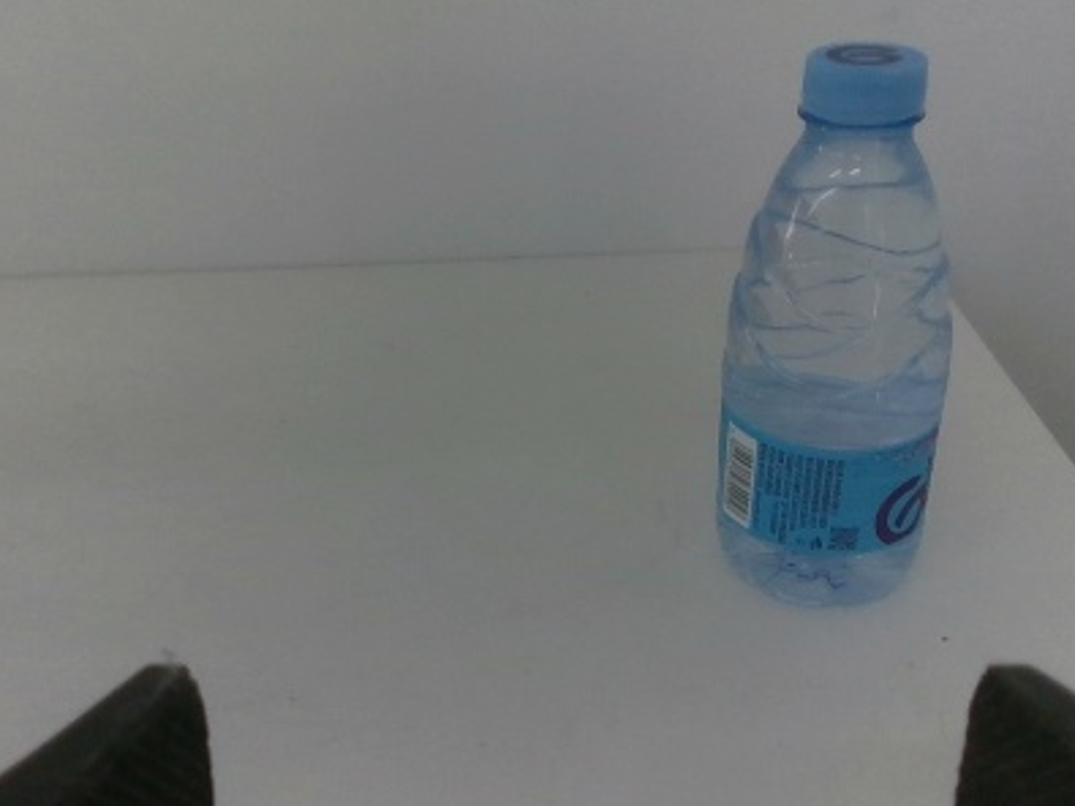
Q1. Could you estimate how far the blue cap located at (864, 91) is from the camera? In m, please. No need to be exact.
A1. about 0.31 metres

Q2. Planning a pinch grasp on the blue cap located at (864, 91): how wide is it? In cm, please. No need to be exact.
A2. about 3 centimetres

